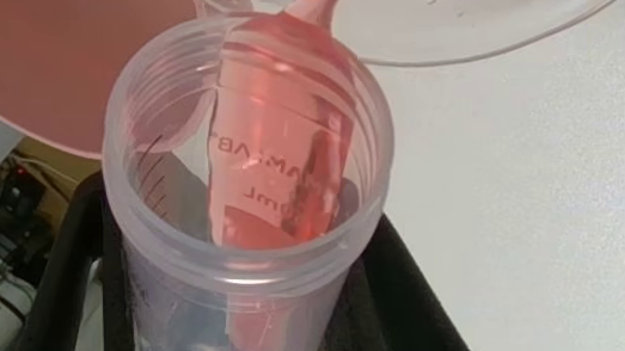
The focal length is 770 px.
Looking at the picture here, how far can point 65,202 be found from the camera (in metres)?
2.403

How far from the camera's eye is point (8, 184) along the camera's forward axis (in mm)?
2464

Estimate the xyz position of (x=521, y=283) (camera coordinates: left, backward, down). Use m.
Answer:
(-0.077, -0.310, 0.041)

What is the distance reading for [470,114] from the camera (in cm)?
25.8

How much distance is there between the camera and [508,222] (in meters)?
0.288

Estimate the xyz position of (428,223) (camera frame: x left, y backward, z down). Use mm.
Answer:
(-43, -311, 19)

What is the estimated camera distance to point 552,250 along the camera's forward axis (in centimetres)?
28.8

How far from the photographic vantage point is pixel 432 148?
0.279 metres

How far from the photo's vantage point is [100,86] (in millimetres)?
242

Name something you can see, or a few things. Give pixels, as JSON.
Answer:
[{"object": "red tube", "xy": [244, 269]}]

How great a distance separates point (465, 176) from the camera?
281mm

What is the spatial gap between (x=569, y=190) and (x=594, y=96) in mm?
41
